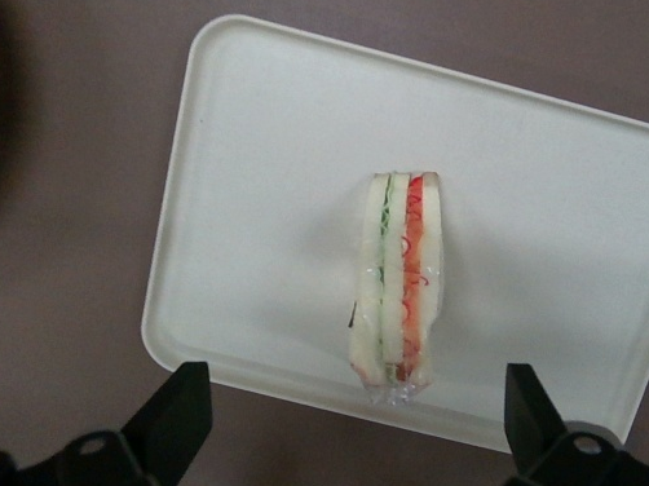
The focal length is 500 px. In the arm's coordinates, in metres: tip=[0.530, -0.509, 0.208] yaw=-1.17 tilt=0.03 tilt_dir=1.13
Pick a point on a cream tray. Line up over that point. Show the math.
Cream tray: pixel (564, 229)
Going straight down, the gripper lands at: (383, 255)
Gap right in the picture ≈ 0.130 m
Gap up in the picture ≈ 0.007 m
Picture right, in the arm's axes = (cos(yaw), sin(yaw)) = (cos(-1.17), sin(-1.17)) = (0.390, -0.921)
Picture up, in the arm's axes = (-sin(yaw), cos(yaw)) = (0.921, 0.390)
Move = gap right × picture right + gap up × picture up = 0.130 × (0.390, -0.921) + 0.007 × (0.921, 0.390) = (0.057, -0.117) m
New position = tip + move = (0.530, -0.509) + (0.057, -0.117) = (0.587, -0.626) m
Distance to move = √(0.057² + (-0.117)²) = 0.130 m
Already lined up (within 0.02 m)? 0.130 ≥ 0.02, so no
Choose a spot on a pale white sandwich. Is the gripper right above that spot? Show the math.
Pale white sandwich: pixel (398, 281)
Going straight down, the gripper lands at: (383, 255)
Gap right in the picture ≈ 0.010 m
Gap up in the picture ≈ -0.014 m
Picture right, in the arm's axes = (cos(yaw), sin(yaw)) = (cos(-1.17), sin(-1.17)) = (0.390, -0.921)
Picture up, in the arm's axes = (-sin(yaw), cos(yaw)) = (0.921, 0.390)
Move = gap right × picture right + gap up × picture up = 0.010 × (0.390, -0.921) + (-0.014) × (0.921, 0.390) = (-0.009, -0.015) m
New position = tip + move = (0.530, -0.509) + (-0.009, -0.015) = (0.521, -0.524) m
Distance to move = √((-0.009)² + (-0.015)²) = 0.017 m
Lined up (within 0.02 m)? 0.017 < 0.02, so yes
